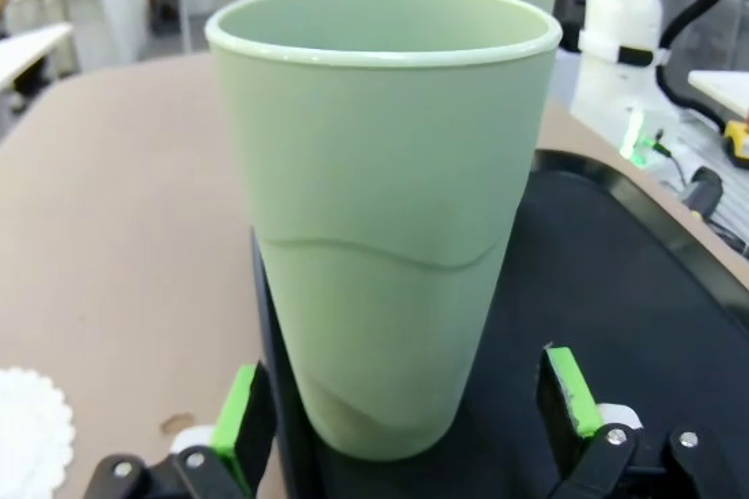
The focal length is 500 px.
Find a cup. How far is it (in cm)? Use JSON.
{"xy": [385, 102], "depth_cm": 8.4}
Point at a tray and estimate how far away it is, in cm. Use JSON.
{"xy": [605, 278], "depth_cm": 26.0}
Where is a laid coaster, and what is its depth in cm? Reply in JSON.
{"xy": [4, 431], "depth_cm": 17.2}
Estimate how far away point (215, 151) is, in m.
0.397
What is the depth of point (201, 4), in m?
3.687
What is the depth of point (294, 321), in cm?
13.8
